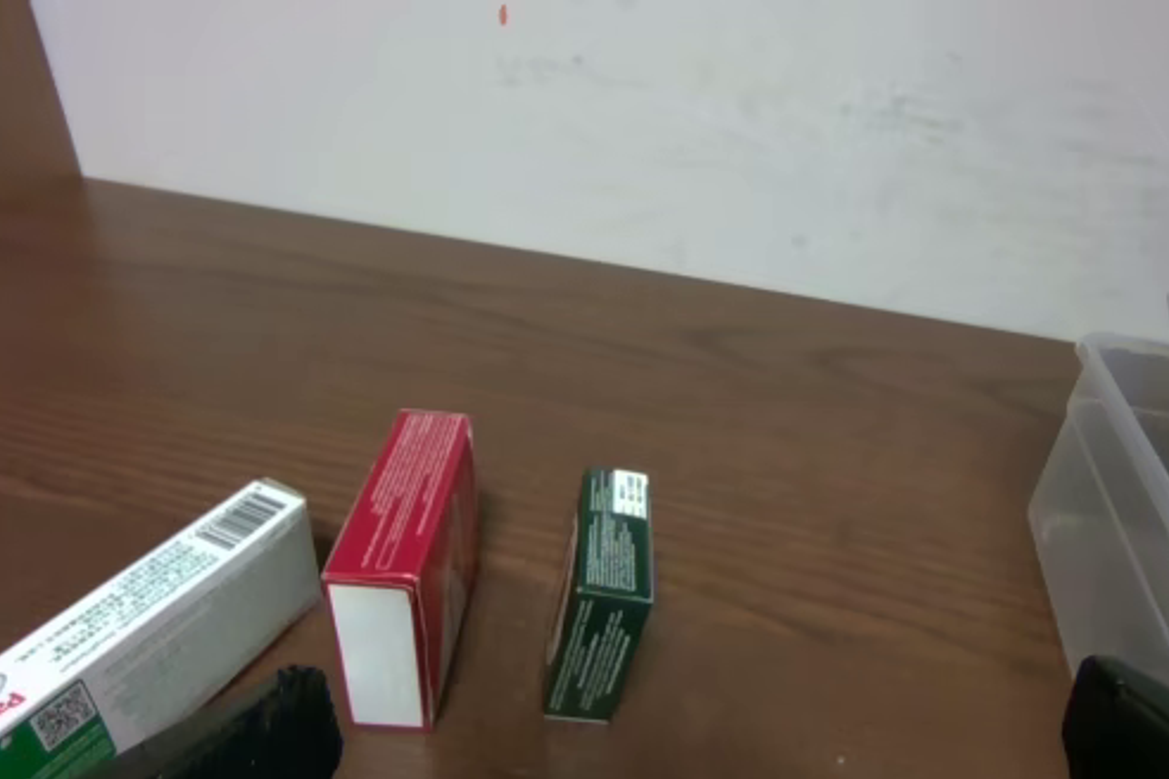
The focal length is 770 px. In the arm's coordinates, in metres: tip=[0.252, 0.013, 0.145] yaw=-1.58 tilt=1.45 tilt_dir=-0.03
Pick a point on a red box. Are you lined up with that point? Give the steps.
Red box: pixel (400, 573)
Going straight down, the gripper lands: below the image
Gap right in the image ≈ -0.069 m
Gap up in the image ≈ 0.102 m
Image right, in the arm's axes = (cos(yaw), sin(yaw)) = (cos(-1.58), sin(-1.58)) = (-0.009, -1.000)
Image up, in the arm's axes = (-sin(yaw), cos(yaw)) = (1.000, -0.009)
Move = gap right × image right + gap up × image up = -0.069 × (-0.009, -1.000) + 0.102 × (1.000, -0.009) = (0.103, 0.068) m
Goal = tip + move = (0.252, 0.013) + (0.103, 0.068) = (0.355, 0.081) m
Distance to move = √(0.103² + 0.068²) = 0.123 m
Lined up (within 0.02 m)? 0.123 ≥ 0.02, so no
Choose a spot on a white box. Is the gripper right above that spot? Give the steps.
White box: pixel (119, 666)
Going straight down, the gripper lands: below the image
Gap right in the image ≈ -0.144 m
Gap up in the image ≈ 0.084 m
Image right, in the arm's axes = (cos(yaw), sin(yaw)) = (cos(-1.58), sin(-1.58)) = (-0.009, -1.000)
Image up, in the arm's axes = (-sin(yaw), cos(yaw)) = (1.000, -0.009)
Move = gap right × image right + gap up × image up = -0.144 × (-0.009, -1.000) + 0.084 × (1.000, -0.009) = (0.085, 0.143) m
Goal = tip + move = (0.252, 0.013) + (0.085, 0.143) = (0.337, 0.156) m
Distance to move = √(0.085² + 0.143²) = 0.166 m
Lined up (within 0.02 m)? 0.166 ≥ 0.02, so no
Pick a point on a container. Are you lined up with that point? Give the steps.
Container: pixel (1139, 590)
Going straight down, the gripper lands: below the image
Gap right in the image ≈ 0.185 m
Gap up in the image ≈ 0.142 m
Image right, in the arm's axes = (cos(yaw), sin(yaw)) = (cos(-1.58), sin(-1.58)) = (-0.009, -1.000)
Image up, in the arm's axes = (-sin(yaw), cos(yaw)) = (1.000, -0.009)
Move = gap right × image right + gap up × image up = 0.185 × (-0.009, -1.000) + 0.142 × (1.000, -0.009) = (0.140, -0.186) m
Goal = tip + move = (0.252, 0.013) + (0.140, -0.186) = (0.392, -0.173) m
Distance to move = √(0.140² + (-0.186)²) = 0.233 m
Lined up (within 0.02 m)? 0.233 ≥ 0.02, so no
